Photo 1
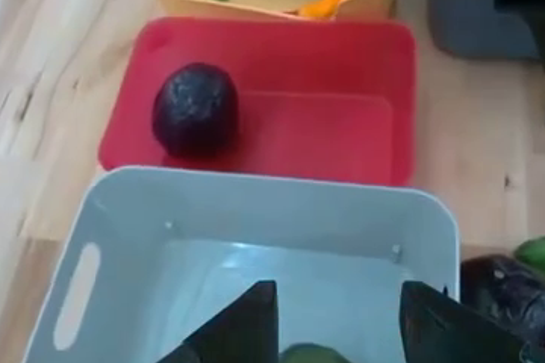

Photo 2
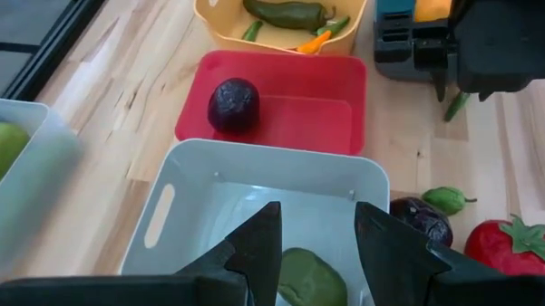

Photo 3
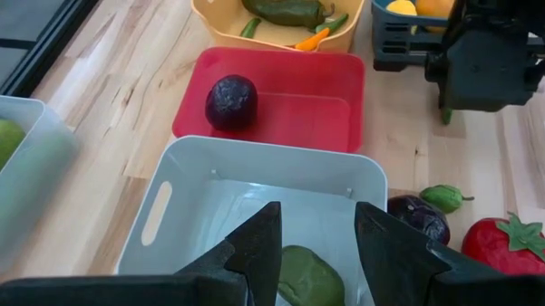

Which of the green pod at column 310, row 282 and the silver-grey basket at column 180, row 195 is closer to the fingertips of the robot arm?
The green pod
